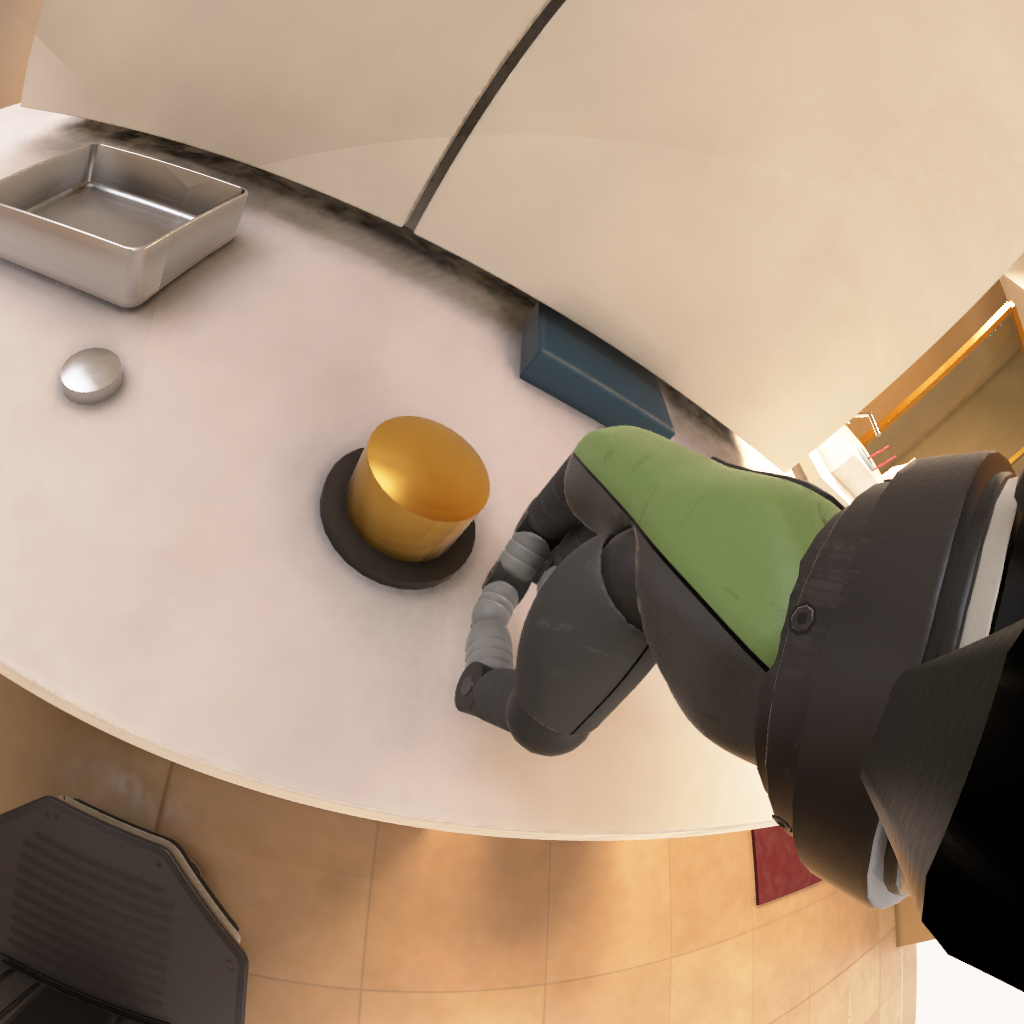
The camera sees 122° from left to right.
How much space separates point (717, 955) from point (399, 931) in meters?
1.077

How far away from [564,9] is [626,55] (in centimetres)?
5.4

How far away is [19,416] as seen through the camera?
0.128 m

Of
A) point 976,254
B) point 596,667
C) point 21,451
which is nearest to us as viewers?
point 596,667

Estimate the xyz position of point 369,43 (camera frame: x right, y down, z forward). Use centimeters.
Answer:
(-9.9, -32.6, 20.9)

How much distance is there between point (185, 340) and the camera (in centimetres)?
20.4

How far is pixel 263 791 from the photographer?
151mm

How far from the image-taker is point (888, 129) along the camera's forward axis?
0.208m

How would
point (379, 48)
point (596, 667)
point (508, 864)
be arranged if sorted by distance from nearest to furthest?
point (596, 667)
point (379, 48)
point (508, 864)

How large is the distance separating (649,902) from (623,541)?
149.2cm

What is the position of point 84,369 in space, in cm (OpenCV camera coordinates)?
(-19.4, -6.5, 15.0)

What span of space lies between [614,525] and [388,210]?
0.338 metres

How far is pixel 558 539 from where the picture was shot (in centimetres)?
17.4

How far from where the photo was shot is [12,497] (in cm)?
11.5

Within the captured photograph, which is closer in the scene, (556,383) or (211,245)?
(211,245)

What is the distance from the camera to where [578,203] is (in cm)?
30.6

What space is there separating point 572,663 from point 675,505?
0.123 feet

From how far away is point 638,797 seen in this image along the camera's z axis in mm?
198

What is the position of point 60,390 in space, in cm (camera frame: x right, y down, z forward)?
(-20.9, -5.6, 14.7)

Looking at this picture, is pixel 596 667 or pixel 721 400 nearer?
pixel 596 667

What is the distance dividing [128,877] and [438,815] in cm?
70.2

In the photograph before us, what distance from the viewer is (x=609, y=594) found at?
0.089 m

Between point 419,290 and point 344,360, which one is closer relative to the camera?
point 344,360
